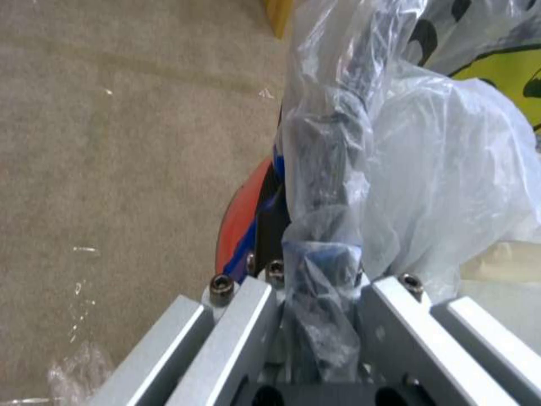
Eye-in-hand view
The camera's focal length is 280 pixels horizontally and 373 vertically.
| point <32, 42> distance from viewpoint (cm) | 63.2 |
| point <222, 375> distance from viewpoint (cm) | 6.5 |
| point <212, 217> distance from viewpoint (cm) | 59.0 |
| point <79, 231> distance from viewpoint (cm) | 47.9 |
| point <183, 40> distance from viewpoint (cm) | 84.5 |
